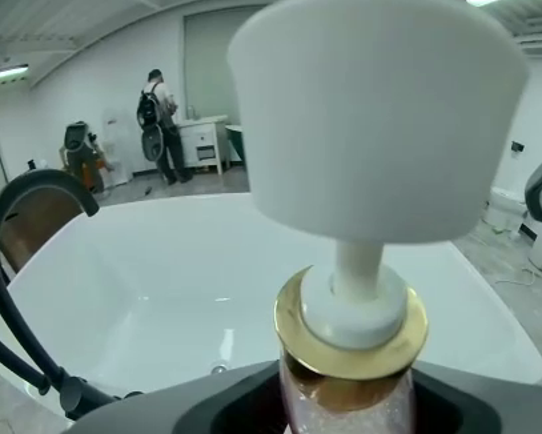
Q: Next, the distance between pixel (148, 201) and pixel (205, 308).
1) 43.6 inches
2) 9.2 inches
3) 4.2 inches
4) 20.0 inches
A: 4
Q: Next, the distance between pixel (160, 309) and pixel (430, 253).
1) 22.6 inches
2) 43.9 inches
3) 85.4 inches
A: 2
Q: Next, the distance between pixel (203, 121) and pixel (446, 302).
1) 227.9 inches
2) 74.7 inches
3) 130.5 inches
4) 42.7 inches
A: 3
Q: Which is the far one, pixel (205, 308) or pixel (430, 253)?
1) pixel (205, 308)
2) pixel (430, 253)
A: 1
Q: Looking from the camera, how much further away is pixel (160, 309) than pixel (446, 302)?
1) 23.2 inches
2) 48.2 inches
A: 1
